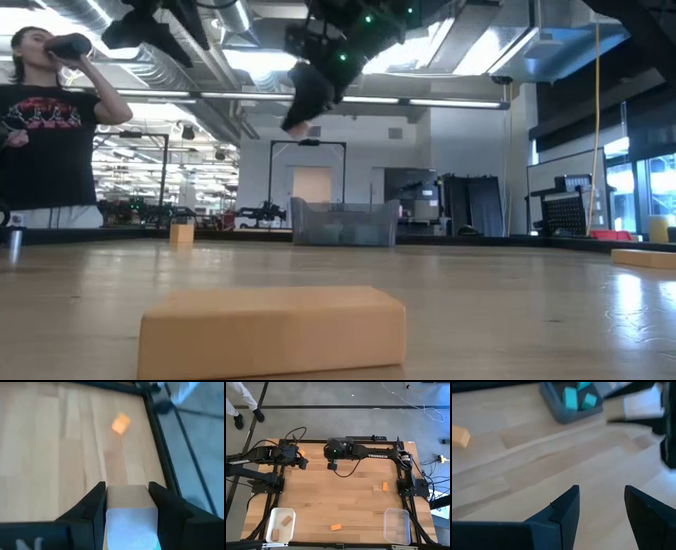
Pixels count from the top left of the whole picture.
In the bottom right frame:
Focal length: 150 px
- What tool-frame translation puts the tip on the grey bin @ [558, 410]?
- 3.1 in to the left, then 2.4 in up, then 11.2 in forward
